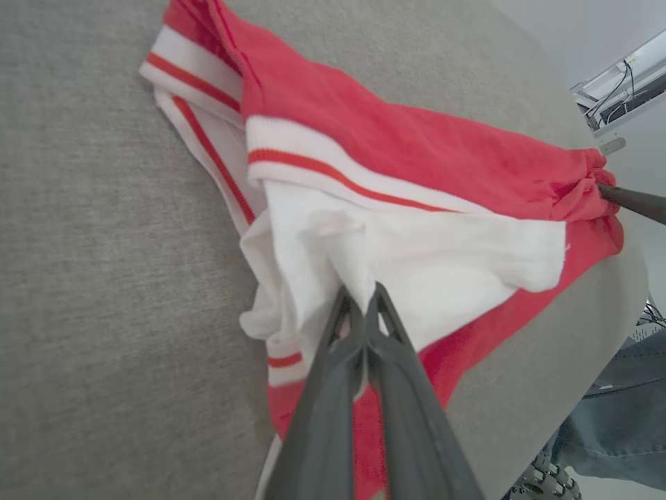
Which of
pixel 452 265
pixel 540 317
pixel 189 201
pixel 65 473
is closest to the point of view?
pixel 65 473

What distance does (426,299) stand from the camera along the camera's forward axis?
0.17m

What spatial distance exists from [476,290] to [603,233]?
0.28 metres

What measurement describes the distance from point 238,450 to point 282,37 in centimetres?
18.8

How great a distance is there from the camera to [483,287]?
18.9 cm

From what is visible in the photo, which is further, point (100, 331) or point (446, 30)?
point (446, 30)

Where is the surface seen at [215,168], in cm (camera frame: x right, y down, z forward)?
(-4.5, -3.1, 13.6)

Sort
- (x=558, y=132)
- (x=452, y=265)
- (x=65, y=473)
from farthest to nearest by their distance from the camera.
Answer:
(x=558, y=132) → (x=452, y=265) → (x=65, y=473)

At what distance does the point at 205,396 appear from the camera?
0.371ft

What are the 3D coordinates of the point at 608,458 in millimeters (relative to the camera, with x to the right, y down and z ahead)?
(510, 387, 546)

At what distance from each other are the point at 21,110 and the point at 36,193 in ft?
0.09

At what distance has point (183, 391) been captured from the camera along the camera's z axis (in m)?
0.11

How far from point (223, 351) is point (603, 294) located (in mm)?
382

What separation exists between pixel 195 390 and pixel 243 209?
0.07m

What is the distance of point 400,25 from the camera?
0.25 meters

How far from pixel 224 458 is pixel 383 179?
5.21 inches

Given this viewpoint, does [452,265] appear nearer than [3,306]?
No

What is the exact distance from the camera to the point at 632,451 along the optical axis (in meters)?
0.52

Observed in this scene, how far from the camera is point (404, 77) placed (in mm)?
225

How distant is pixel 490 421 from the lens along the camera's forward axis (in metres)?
0.18

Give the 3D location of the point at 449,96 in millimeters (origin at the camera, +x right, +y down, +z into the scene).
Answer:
(88, -116, 251)

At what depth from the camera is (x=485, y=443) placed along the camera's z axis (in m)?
0.18

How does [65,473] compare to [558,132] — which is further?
[558,132]
